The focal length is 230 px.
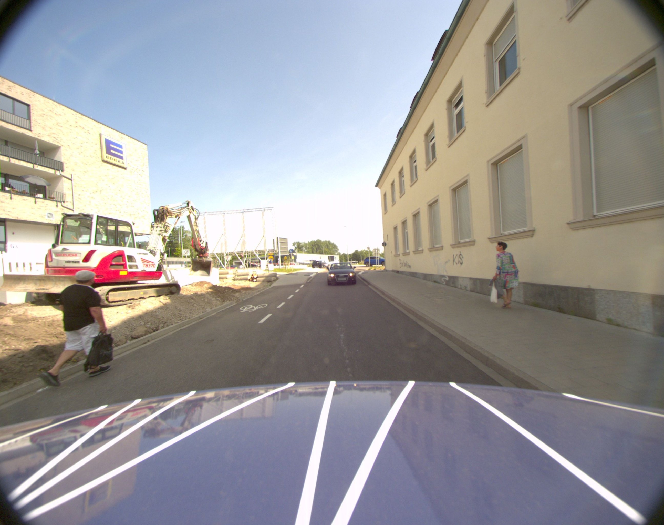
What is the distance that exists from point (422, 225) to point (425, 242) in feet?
3.53

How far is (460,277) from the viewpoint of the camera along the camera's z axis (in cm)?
893

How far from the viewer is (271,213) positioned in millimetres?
18263

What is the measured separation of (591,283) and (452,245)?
5291 millimetres

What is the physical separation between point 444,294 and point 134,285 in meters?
10.1

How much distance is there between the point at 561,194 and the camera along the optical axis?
4.81 meters

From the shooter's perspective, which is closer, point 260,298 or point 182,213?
point 182,213

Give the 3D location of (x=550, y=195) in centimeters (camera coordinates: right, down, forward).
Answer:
(470, -149, 503)

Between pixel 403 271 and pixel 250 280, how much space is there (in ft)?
36.9

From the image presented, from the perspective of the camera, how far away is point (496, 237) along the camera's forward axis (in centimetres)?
688

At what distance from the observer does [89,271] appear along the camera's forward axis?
589cm

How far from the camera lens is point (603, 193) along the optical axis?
426 cm

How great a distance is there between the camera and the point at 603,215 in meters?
4.27

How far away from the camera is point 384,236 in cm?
2278

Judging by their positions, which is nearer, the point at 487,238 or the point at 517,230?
the point at 517,230

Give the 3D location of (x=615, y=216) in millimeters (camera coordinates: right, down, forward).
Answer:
(4931, -842, 4076)

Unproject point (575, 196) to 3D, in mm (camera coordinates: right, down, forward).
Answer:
(4726, -1344, 4557)

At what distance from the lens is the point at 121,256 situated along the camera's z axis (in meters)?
6.36

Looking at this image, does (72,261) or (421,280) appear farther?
(421,280)

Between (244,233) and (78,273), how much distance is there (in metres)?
12.8

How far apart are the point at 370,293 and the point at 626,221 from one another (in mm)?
8163

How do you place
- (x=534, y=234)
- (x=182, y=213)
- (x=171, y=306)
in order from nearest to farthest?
(x=534, y=234), (x=171, y=306), (x=182, y=213)

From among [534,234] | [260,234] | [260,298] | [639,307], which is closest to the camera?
[639,307]
